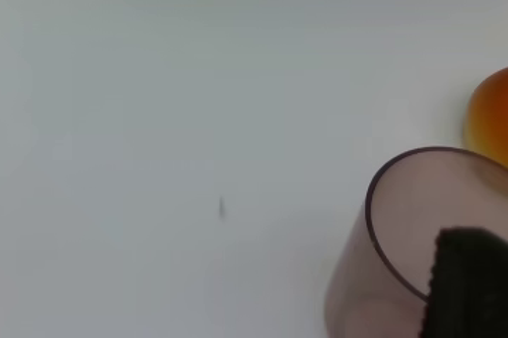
How much does the wrist need to advance for the fingertips to be even with the translucent cup at (426, 191)? Spell it out. Answer: Nineteen centimetres
How far should you strafe to line up with the translucent cup at (426, 191)? Spell it out. Answer: Eleven centimetres to the right
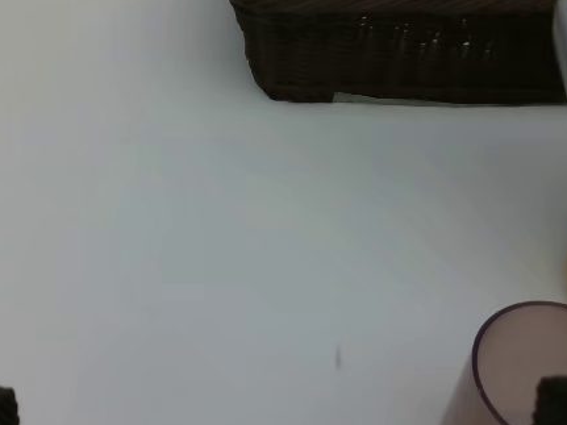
How much does the wrist need to advance for the fingertips to be even with the cup at (528, 342)? Spell it out. Answer: Nineteen centimetres
How far should you strafe to line up with the dark basket at (428, 42)? Spell it out. Answer: Eleven centimetres to the right
